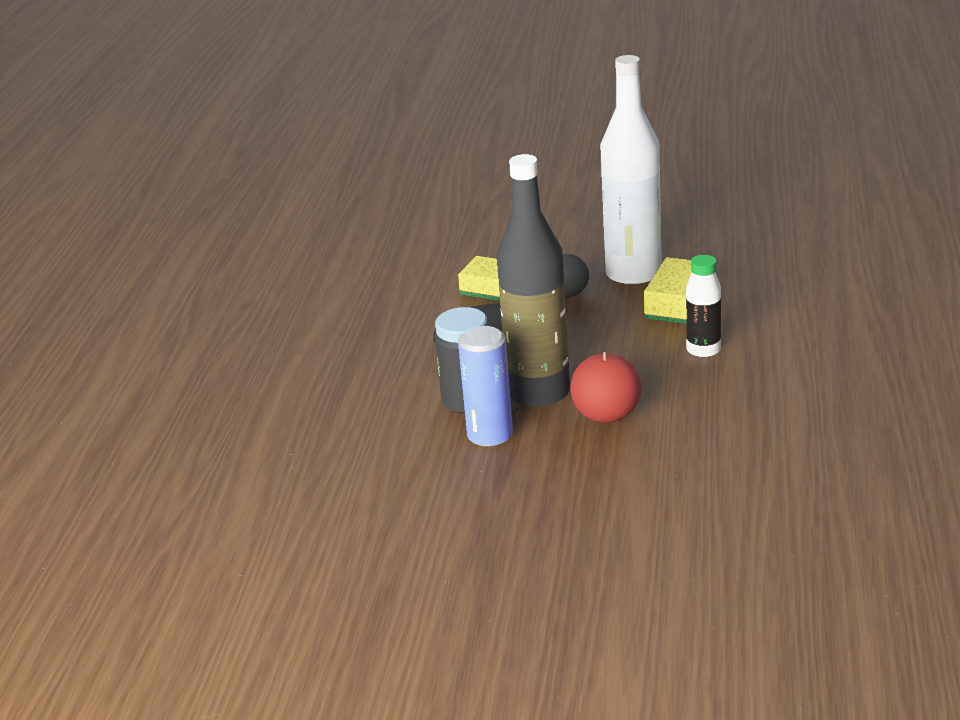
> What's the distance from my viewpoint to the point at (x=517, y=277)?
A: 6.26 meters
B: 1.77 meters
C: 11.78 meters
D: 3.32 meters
B
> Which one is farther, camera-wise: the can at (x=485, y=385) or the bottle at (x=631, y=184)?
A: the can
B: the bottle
B
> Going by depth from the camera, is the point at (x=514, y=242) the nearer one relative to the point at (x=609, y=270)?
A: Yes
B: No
A
